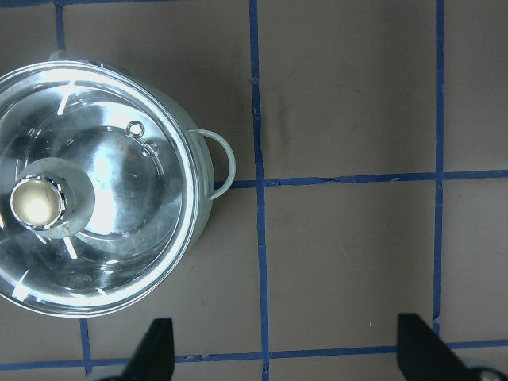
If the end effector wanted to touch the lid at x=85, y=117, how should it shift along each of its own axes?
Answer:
20.0 centimeters to the left, then 11.6 centimeters up, then 25.4 centimeters forward.
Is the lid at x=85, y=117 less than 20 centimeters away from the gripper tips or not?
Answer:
No.
